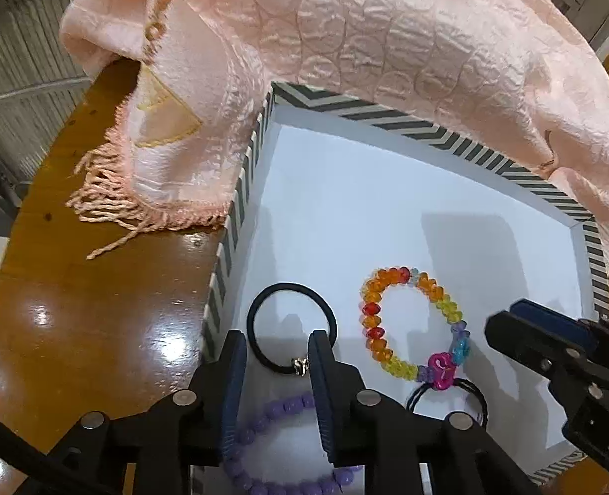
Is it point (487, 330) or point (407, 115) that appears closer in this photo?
point (487, 330)

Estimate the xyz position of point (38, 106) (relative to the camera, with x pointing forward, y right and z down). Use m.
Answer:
(0.500, -0.670, -0.381)

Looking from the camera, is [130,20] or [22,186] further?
[22,186]

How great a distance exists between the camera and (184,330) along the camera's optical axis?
5.66 inches

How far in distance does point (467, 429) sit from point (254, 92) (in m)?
0.193

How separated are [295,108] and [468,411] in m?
0.217

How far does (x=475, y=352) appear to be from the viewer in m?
0.166

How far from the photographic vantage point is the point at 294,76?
0.622 feet

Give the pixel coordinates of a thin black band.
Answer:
(480,396)

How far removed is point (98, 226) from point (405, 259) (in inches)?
7.31

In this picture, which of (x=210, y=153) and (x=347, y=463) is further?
(x=210, y=153)

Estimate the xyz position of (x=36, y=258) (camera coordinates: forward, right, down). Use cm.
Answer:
(13.6, -16.5, 0.4)

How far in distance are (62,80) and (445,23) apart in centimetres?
74.3

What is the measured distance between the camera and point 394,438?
61 mm

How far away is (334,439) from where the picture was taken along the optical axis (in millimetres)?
66

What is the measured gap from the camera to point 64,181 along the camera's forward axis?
158mm

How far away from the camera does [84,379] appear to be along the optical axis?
0.395 ft

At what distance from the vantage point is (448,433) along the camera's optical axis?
62 mm

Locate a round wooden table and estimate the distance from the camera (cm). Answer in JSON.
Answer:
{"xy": [78, 316], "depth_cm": 13.2}
